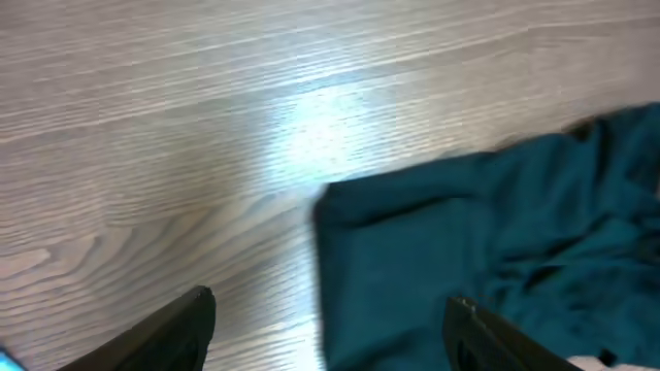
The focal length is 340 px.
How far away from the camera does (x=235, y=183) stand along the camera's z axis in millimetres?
297

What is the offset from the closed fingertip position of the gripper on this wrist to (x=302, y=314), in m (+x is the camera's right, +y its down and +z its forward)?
(-0.026, 0.087, 0.220)

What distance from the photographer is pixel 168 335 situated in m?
0.069

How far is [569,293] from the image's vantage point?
348mm

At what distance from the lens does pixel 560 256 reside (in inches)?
13.44

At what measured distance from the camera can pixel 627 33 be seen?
36.6cm

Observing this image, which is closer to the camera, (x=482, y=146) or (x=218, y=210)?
(x=218, y=210)

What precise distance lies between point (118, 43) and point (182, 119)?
0.255 feet

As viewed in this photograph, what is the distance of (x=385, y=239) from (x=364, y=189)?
0.051m

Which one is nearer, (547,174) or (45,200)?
(45,200)

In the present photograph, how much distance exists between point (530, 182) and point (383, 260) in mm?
172

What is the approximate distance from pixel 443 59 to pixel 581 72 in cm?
16.2

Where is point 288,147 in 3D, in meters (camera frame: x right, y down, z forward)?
(-0.039, -0.035, 0.303)

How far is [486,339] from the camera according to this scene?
0.071 metres

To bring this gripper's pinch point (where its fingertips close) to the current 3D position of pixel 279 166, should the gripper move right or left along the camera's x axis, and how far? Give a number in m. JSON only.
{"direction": "left", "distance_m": 0.045}

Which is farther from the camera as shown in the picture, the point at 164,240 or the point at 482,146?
the point at 482,146

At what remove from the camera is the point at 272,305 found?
1.014 feet

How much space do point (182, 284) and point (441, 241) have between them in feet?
0.796

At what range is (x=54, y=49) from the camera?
0.868 feet

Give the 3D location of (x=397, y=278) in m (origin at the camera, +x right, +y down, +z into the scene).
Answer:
(0.063, 0.088, 0.320)

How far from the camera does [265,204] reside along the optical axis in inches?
11.92

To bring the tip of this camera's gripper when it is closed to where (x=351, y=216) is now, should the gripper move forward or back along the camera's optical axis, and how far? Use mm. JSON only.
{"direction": "forward", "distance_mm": 220}

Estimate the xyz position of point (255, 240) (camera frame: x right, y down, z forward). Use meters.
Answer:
(-0.069, 0.049, 0.303)

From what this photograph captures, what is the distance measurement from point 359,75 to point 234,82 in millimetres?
113

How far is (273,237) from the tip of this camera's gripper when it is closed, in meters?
0.217
